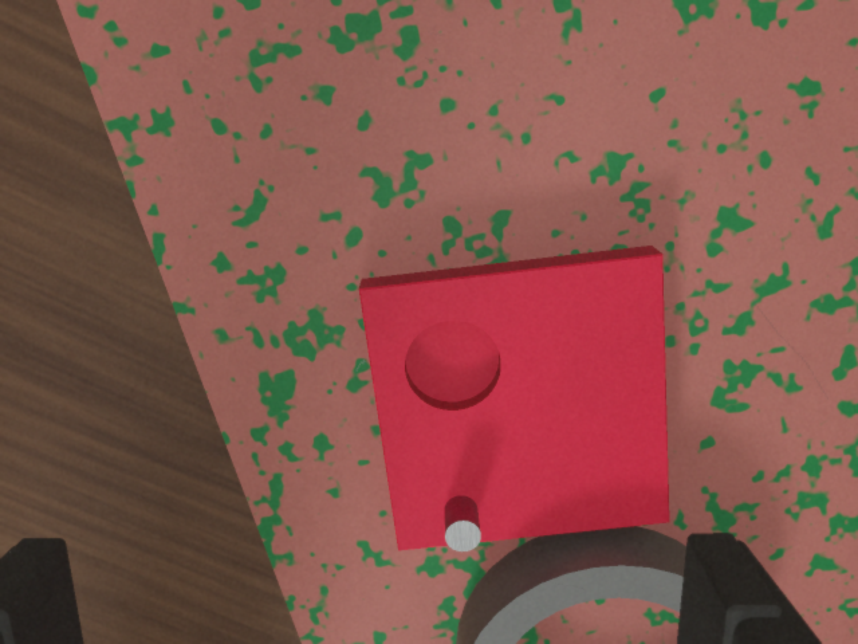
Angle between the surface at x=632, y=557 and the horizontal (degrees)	90 deg
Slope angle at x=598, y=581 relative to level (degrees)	0 deg
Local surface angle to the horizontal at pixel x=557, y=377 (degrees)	0 deg
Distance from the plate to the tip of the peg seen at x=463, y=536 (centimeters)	1.5 cm
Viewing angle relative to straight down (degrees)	18 deg
